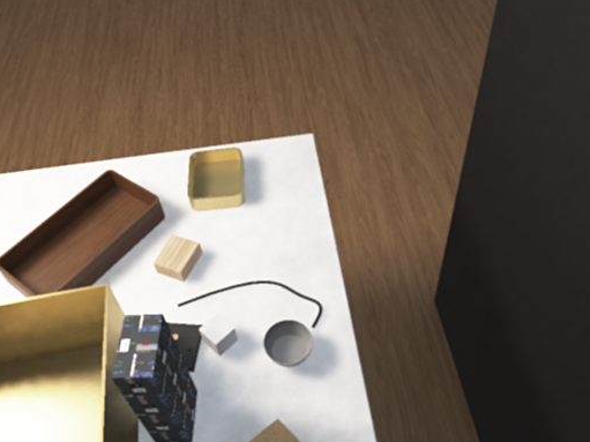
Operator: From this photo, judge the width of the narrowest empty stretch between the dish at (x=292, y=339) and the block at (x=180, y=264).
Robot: 191mm
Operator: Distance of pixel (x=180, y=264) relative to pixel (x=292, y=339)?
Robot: 236mm
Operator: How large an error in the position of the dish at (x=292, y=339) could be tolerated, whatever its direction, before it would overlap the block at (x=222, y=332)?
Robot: 48mm
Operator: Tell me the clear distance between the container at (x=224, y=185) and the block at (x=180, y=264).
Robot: 84mm
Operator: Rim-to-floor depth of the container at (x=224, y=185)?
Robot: 30mm
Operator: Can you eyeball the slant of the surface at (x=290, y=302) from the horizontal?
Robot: 0°
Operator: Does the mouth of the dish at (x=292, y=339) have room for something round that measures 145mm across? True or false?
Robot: false
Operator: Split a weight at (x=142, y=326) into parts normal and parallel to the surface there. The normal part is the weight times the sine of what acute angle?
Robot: 90°
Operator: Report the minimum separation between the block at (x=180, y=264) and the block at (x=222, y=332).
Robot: 113mm
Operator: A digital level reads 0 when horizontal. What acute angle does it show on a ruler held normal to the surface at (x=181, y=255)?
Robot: 89°
